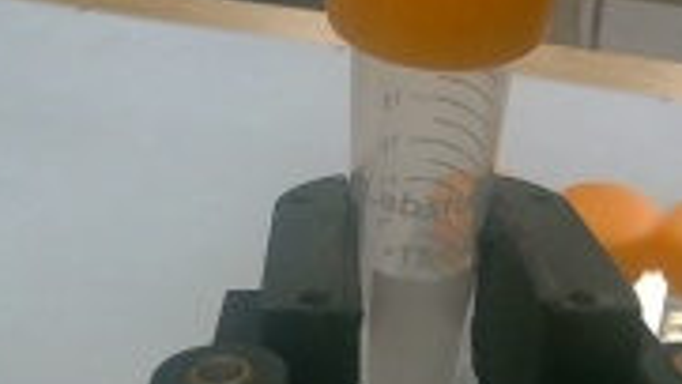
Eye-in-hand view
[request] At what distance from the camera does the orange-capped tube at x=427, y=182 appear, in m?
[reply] 0.076 m
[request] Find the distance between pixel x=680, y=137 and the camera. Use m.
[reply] 0.435 m
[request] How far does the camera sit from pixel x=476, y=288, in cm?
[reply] 9.4 cm
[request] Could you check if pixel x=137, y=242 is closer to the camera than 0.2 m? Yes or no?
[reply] No
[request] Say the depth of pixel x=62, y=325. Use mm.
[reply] 320 mm
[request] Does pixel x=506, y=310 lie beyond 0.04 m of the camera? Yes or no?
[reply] Yes
